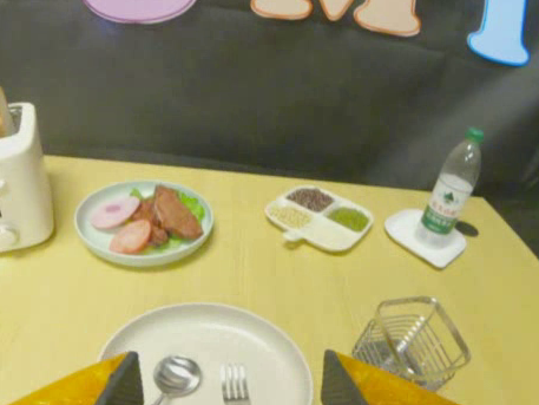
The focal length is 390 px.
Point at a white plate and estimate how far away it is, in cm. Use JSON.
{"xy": [256, 350], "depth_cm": 37.4}
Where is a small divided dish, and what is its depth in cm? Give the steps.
Pixel: (319, 220)
Endpoints: (270, 203), (364, 234)
Apparent size = √((364 - 270)² + (234 - 203)²) = 99 px
Physical size ≈ 17.1 cm
Depth = focal length · physical size / apparent size = 390 · 17.1 / 99 = 67.4 cm
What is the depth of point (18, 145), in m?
0.41
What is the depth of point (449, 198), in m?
0.56
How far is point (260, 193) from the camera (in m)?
0.72
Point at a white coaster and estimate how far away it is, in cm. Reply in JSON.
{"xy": [425, 240], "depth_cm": 60.4}
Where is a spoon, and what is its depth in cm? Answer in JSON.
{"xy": [169, 385], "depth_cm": 31.7}
